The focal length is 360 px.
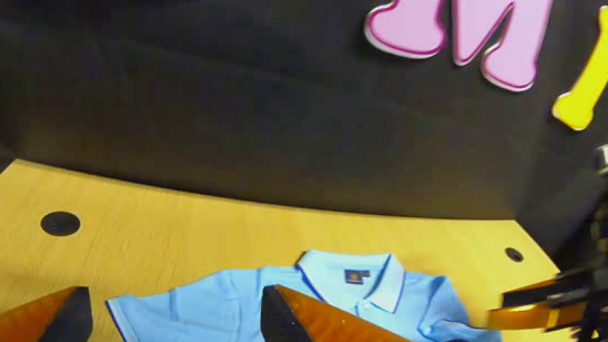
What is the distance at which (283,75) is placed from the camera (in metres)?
0.387

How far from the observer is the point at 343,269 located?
0.496m

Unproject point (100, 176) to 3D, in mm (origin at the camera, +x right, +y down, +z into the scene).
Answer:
(-310, 15, 494)

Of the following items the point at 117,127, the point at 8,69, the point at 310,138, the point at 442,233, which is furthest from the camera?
the point at 442,233

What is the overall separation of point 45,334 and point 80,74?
0.347 metres

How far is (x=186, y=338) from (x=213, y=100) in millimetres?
297

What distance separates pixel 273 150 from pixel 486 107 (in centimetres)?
33.9

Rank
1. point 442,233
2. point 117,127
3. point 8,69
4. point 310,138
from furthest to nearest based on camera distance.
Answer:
point 442,233
point 310,138
point 117,127
point 8,69

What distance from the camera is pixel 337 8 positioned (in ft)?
1.122

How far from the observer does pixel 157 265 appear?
401 millimetres

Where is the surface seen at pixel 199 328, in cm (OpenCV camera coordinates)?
(-9.4, 18.8, 33.1)

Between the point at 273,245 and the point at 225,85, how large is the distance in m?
0.268

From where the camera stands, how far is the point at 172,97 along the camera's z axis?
0.382 meters

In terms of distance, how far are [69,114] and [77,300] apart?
13.80 inches

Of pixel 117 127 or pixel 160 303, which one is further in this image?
pixel 117 127

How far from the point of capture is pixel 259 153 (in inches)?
18.96

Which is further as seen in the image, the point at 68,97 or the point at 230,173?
the point at 230,173

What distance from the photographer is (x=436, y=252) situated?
2.009ft

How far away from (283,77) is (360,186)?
26.6cm

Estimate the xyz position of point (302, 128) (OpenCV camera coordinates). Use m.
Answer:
(-0.001, -0.060, 0.457)

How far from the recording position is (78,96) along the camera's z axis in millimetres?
351

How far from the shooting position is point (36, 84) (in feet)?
1.047

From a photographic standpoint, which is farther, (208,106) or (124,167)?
(124,167)
